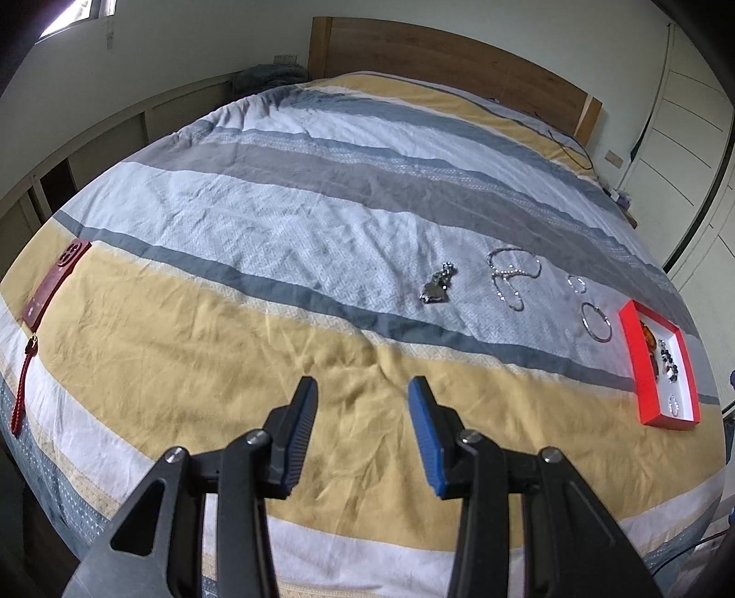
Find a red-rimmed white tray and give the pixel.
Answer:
(644, 363)

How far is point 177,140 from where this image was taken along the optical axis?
470 mm

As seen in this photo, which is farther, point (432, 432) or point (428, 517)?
point (428, 517)

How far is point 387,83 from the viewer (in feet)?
3.369

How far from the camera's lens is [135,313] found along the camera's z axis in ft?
0.688

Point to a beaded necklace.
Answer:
(510, 276)

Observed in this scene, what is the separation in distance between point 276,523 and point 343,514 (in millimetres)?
46

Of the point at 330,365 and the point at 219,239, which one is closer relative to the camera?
the point at 330,365

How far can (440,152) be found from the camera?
0.584 m

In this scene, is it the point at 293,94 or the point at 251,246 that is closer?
the point at 251,246

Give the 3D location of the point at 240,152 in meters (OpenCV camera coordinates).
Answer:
(-0.242, -0.307, 0.451)

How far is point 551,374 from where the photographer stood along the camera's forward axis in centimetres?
24.0

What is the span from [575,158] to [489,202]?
3.927 ft

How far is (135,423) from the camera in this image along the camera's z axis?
0.155 metres

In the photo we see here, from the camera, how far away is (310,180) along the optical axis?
40.5 centimetres

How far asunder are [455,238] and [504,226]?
121 mm

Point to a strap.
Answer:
(22,385)

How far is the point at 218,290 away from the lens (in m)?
0.245

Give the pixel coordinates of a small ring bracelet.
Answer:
(576, 284)

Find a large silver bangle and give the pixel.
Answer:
(596,322)

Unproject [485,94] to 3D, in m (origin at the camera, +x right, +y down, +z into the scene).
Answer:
(0.717, -1.265, 1.189)

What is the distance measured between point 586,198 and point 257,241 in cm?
105.8
